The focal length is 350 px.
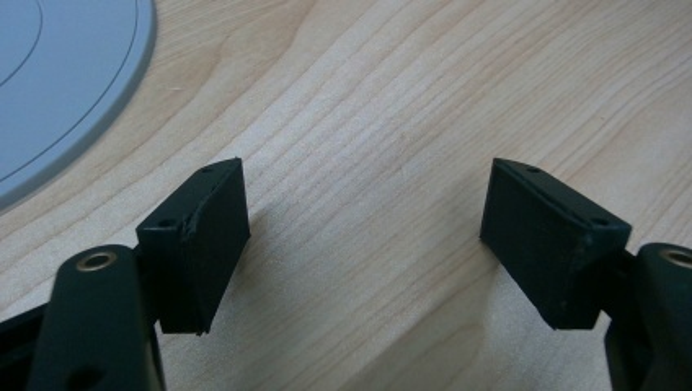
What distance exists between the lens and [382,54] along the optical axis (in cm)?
13.1

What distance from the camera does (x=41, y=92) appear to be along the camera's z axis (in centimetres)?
11.7

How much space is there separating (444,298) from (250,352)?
0.171 feet

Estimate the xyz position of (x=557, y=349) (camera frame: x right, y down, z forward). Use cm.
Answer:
(5.4, 4.0, 8.9)

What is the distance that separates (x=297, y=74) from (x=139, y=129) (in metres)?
0.057

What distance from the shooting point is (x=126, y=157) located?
0.366ft

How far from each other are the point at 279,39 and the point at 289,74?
18mm

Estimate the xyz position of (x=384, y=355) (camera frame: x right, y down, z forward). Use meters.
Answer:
(0.010, 0.040, 0.088)

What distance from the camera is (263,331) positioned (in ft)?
0.297

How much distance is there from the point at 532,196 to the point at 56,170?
13.3 cm

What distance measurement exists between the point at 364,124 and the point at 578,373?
0.091 metres

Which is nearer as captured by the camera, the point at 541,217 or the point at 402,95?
the point at 541,217

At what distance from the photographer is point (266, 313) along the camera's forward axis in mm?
92

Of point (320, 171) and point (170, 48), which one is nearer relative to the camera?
point (320, 171)

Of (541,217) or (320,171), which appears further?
(320,171)

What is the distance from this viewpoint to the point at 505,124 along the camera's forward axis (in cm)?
11.9

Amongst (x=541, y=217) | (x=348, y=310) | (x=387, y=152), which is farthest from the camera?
(x=387, y=152)

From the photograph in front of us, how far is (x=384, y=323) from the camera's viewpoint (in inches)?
3.61

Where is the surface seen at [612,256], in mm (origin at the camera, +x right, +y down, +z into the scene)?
(48, 11, 62)

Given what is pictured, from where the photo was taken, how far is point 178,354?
0.088m

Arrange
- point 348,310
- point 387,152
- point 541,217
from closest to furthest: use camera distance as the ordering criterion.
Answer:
1. point 541,217
2. point 348,310
3. point 387,152

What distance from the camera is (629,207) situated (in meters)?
0.106

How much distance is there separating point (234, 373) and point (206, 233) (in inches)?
1.59
